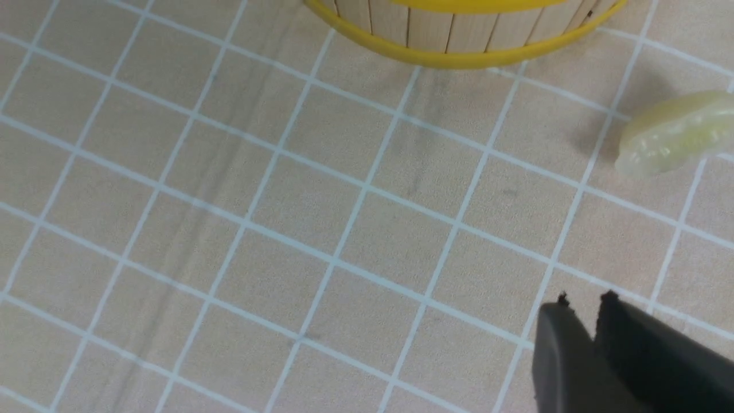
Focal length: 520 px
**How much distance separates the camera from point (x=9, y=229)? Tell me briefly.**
Somewhere near 269 mm.

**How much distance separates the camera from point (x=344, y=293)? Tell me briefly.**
Somewhere near 256 mm.

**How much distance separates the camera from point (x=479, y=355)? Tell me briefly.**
Somewhere near 248 mm.

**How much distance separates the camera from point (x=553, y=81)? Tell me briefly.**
Somewhere near 267 mm.

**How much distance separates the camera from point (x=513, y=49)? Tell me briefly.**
Somewhere near 254 mm.

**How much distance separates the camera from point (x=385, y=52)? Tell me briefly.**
Somewhere near 270 mm.

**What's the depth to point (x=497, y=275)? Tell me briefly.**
Roughly 253 mm from the viewpoint.

